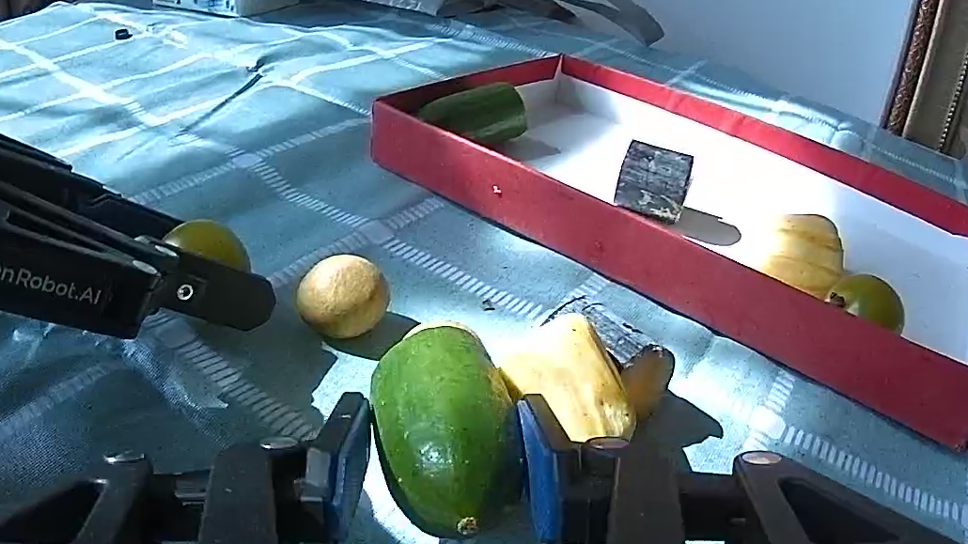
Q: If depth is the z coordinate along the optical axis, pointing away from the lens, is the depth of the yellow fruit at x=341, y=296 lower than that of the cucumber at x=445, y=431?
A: No
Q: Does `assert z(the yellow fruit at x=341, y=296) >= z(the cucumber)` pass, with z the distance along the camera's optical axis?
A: Yes
